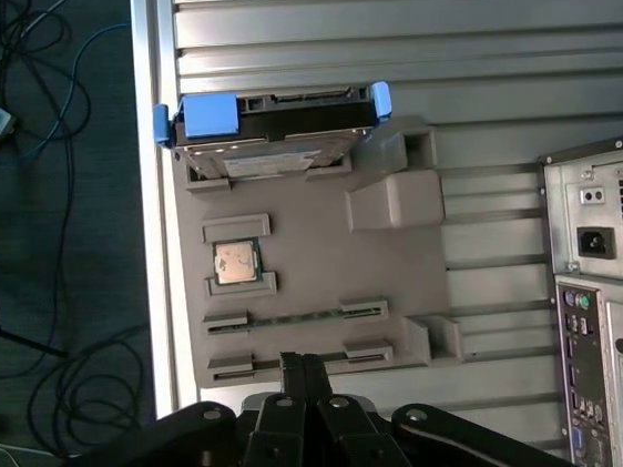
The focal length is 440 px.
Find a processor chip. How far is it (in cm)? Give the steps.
Position in the image: (237, 256)
Edges: (214, 264), (258, 260)
Size in pixels = √((258 - 214)² + (264 - 260)²) = 44 px
Real size ≈ 3.6 cm
Depth = focal length × real size / size in pixels = 440 × 3.6 / 44 = 36.0 cm
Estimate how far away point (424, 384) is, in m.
0.369
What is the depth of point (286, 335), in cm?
36.1
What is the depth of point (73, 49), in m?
1.192
